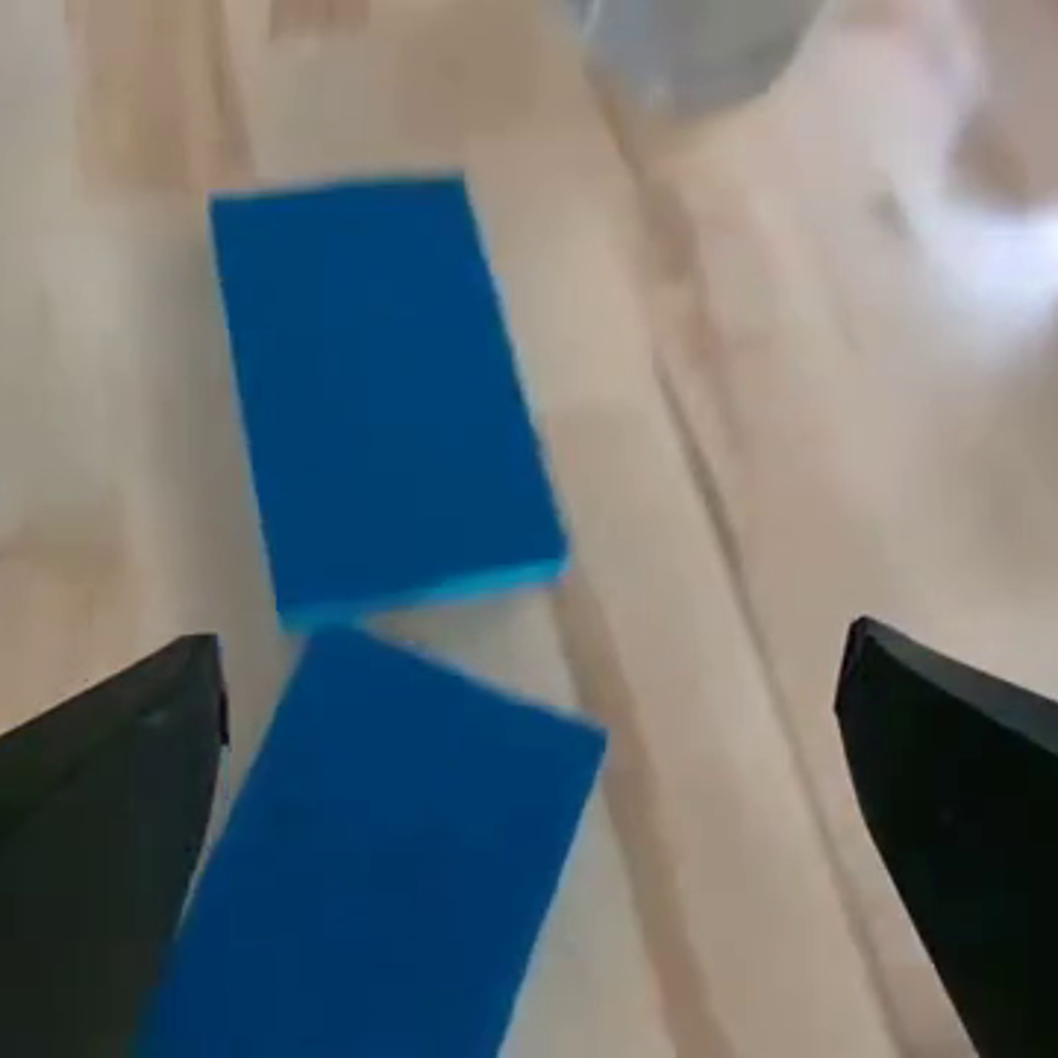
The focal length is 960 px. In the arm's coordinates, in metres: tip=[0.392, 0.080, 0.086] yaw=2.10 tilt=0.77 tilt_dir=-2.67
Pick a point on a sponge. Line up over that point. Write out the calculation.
Sponge: pixel (380, 865)
Going straight down, the gripper lands at: (490, 788)
Offset right in the image ≈ -0.020 m
Offset up in the image ≈ -0.015 m
Image right, in the arm's axes = (cos(yaw), sin(yaw)) = (cos(2.10), sin(2.10)) = (-0.505, 0.863)
Image up, in the arm's axes = (-sin(yaw), cos(yaw)) = (-0.863, -0.505)
Move = offset right × image right + offset up × image up = -0.020 × (-0.505, 0.863) + (-0.015) × (-0.863, -0.505) = (0.023, -0.010) m
New position = tip + move = (0.392, 0.080) + (0.023, -0.010) = (0.415, 0.070) m
Distance to move = √(0.023² + (-0.010)²) = 0.025 m
Lined up to begin with (within 0.02 m)? 0.025 ≥ 0.02, so no
